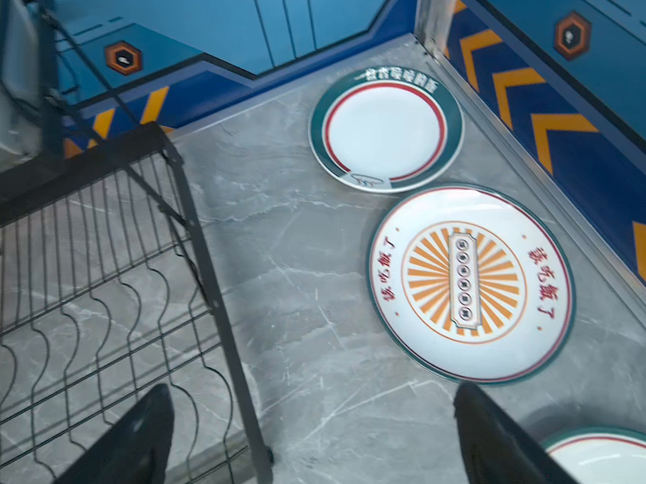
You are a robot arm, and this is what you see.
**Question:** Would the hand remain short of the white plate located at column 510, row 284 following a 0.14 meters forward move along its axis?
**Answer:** Yep

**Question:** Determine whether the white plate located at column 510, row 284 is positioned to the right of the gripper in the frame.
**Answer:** Yep

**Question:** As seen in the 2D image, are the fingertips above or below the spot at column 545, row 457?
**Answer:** Above

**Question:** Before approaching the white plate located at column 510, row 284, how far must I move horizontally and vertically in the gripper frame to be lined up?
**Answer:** 0.203 meters right; 0.130 meters down

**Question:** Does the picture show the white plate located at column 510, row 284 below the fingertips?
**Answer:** Nope

